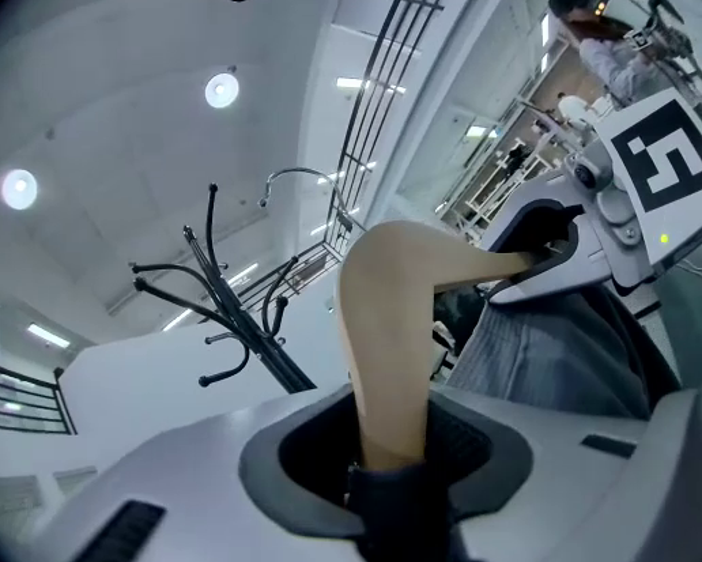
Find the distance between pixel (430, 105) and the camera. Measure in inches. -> The camera is 78.0 in from pixel (430, 105).
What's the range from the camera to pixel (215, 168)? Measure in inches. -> 144.3 in.
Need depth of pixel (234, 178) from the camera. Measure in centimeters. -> That's 417.9 cm.
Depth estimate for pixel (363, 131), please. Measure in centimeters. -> Close to 306.4 cm.
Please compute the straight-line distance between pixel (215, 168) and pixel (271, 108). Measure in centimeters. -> Around 163.5 cm, point to point.
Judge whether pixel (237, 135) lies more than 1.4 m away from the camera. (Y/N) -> Y.
